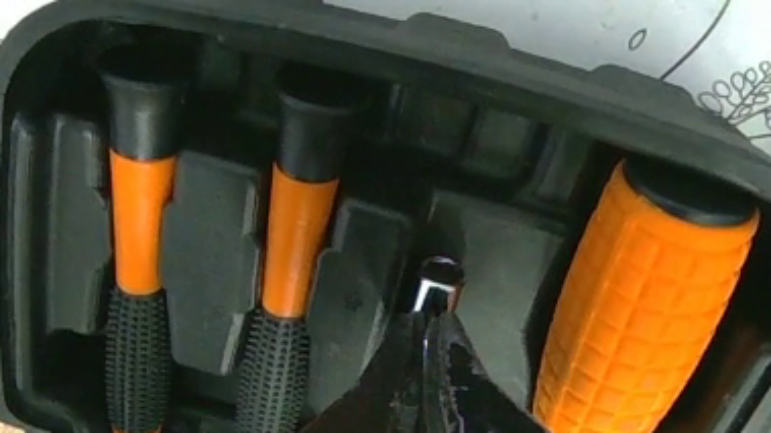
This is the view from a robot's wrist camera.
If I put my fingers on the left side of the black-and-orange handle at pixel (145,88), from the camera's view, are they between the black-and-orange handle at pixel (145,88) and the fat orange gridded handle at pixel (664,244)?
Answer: no
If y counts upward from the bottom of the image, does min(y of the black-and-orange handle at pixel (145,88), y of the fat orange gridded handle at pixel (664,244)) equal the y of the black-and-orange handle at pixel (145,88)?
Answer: no
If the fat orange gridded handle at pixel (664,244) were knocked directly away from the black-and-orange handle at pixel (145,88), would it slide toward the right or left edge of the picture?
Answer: right
